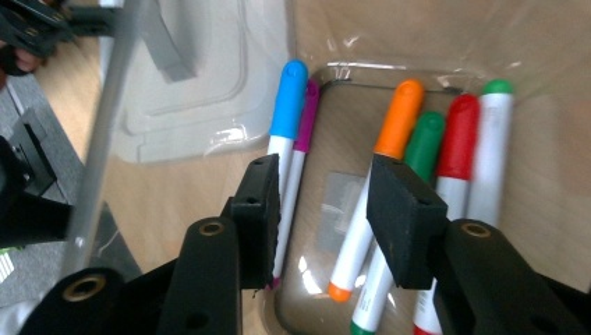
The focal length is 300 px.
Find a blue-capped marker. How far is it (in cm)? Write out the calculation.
Position in the image: (289, 98)
Opposite edges: (271, 127), (297, 132)
Size in pixels = sqrt((297 - 271)**2 + (132 - 127)**2) = 26 px
Real size ~ 1.6 cm
Distance = focal length * real size / size in pixels = 300 * 1.6 / 26 = 18.5 cm
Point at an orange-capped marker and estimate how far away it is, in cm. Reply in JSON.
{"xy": [389, 129], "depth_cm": 17.3}
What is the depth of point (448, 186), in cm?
16.1
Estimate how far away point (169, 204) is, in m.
0.236
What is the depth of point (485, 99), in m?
0.163
